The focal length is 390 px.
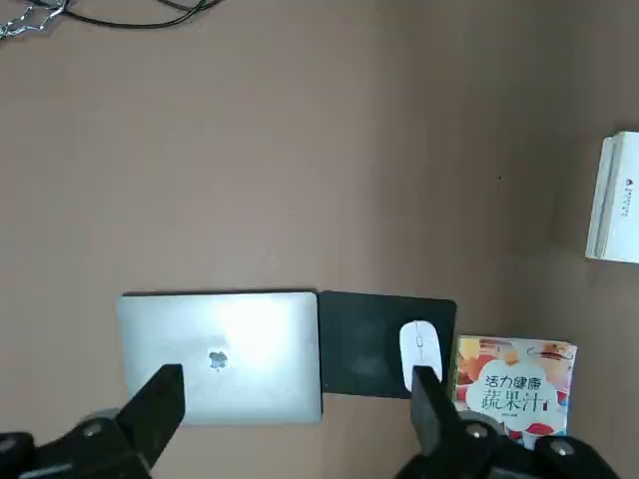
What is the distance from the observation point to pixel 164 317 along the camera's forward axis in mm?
586

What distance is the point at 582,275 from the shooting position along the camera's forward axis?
0.570m

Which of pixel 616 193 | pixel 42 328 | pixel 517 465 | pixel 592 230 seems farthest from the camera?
pixel 42 328

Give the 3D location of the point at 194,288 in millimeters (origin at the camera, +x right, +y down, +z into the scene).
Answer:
(-193, 67, 588)

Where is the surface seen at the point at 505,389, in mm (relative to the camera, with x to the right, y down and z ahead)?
(280, 220, 583)

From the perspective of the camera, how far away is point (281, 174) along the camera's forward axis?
56.1 cm

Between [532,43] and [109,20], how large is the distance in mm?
590

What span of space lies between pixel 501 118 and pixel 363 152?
0.199 metres

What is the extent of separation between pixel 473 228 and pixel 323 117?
0.269m

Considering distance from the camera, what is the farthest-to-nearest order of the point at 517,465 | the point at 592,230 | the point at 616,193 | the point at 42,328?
1. the point at 42,328
2. the point at 592,230
3. the point at 616,193
4. the point at 517,465

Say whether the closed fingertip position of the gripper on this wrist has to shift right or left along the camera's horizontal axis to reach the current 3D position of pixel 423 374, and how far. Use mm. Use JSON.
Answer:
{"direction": "right", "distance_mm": 42}

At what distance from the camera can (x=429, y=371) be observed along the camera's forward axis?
0.131 m

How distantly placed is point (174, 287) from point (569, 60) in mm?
653

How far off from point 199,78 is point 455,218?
419 mm

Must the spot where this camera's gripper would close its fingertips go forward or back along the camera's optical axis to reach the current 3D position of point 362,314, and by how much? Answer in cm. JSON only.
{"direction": "forward", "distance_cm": 42.8}

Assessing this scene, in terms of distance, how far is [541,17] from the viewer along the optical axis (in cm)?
52.3

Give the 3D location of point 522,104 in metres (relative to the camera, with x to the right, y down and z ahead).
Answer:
(0.282, -0.198, 0.539)

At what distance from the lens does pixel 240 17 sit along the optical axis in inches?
21.03

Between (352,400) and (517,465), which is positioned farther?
(352,400)

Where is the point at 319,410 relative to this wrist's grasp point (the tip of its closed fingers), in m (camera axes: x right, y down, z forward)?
(0.005, 0.207, 0.445)

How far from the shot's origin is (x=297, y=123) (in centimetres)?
55.1

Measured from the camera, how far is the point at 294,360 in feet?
1.930

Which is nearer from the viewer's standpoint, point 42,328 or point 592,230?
point 592,230

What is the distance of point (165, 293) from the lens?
59.0 centimetres

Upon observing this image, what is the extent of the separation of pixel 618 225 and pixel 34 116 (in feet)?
2.738

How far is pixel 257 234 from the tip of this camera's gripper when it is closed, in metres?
0.432

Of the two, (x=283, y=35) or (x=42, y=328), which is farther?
(x=42, y=328)
